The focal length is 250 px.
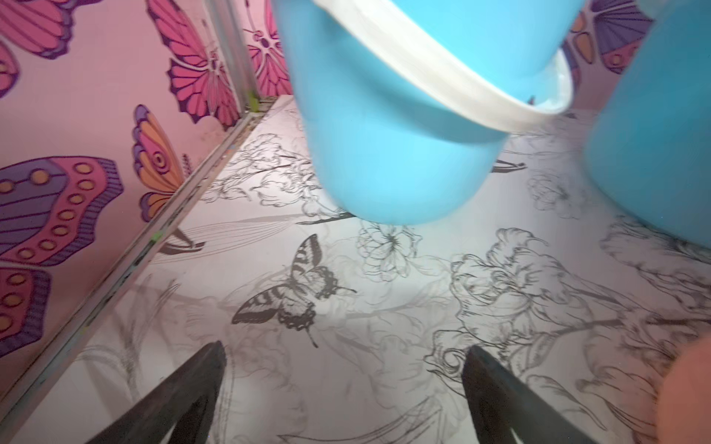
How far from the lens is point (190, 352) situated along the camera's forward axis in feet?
0.555

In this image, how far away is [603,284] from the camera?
18.1 cm

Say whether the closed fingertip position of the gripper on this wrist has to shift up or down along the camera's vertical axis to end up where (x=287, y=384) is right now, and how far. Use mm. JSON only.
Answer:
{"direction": "down", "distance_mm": 46}

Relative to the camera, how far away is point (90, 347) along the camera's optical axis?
176 mm

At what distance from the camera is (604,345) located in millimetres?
157

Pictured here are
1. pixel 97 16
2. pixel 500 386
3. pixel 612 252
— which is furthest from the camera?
pixel 97 16

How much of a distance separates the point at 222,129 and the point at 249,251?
218mm

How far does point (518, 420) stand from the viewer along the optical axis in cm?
6.7

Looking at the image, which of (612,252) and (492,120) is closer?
(492,120)

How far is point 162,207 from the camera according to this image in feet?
0.948

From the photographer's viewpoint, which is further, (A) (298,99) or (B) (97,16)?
(B) (97,16)

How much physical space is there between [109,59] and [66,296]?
21.3 cm

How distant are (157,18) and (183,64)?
4.4 centimetres

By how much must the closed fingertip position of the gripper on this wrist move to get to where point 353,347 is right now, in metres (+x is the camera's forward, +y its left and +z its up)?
(0.070, -0.006, -0.030)

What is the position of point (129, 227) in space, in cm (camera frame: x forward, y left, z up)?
(26.8, 23.0, -1.0)

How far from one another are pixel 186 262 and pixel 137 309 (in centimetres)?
4.5

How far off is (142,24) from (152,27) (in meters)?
0.010

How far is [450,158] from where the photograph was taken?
0.493ft

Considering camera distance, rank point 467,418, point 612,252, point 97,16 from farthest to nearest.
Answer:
point 97,16 → point 612,252 → point 467,418

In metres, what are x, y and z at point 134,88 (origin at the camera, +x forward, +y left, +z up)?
(0.261, 0.219, 0.128)

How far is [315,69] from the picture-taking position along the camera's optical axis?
130 millimetres

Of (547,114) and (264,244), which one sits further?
(264,244)

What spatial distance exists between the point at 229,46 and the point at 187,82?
3.44 inches

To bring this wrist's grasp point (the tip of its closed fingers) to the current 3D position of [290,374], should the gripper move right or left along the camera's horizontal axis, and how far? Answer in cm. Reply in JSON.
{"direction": "left", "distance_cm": 3.3}

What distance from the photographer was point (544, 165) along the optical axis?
266 mm

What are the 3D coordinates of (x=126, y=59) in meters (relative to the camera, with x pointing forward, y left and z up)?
(0.252, 0.220, 0.151)

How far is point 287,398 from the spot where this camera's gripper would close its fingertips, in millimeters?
82
